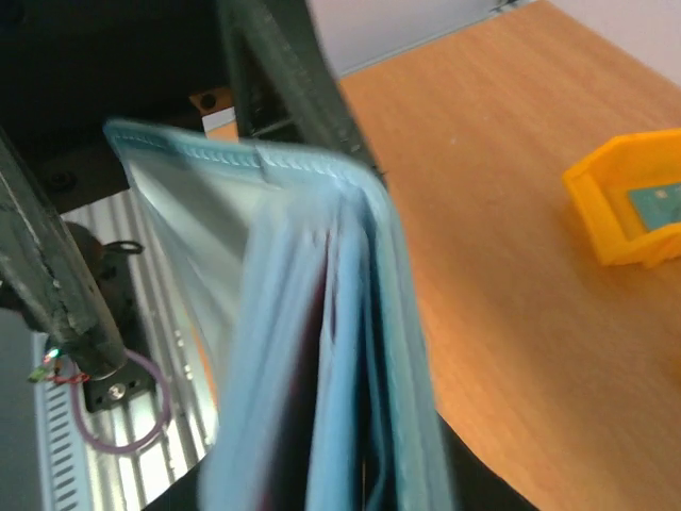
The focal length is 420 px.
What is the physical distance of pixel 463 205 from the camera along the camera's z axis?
50.1 cm

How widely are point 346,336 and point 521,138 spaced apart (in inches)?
22.13

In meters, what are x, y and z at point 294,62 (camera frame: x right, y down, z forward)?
(-0.009, -0.040, 0.089)

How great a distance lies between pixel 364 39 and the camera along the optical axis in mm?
688

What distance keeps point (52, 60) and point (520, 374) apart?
0.416 metres

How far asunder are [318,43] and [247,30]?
2.2cm

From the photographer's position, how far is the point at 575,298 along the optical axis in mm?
427

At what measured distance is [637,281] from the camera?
428 millimetres

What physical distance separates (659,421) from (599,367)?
0.059m

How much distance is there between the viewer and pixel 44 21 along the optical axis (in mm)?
94

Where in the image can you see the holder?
(319, 319)

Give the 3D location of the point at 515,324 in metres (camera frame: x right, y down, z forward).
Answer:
(0.179, 0.072, 0.420)

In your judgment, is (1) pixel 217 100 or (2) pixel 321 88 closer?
(2) pixel 321 88

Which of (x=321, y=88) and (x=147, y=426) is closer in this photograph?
(x=321, y=88)

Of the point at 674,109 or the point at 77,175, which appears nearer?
the point at 77,175

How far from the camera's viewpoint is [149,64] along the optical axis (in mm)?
116

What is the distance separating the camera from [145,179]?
122 mm

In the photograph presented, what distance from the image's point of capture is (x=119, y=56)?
110 mm
